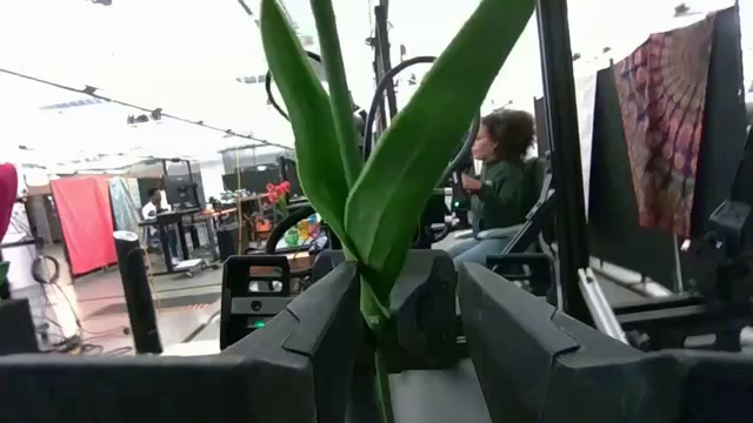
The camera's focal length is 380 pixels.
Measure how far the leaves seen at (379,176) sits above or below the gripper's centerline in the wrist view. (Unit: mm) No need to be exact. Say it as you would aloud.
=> up: thirty millimetres
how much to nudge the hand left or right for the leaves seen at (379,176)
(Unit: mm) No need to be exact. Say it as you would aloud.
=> left: ten millimetres
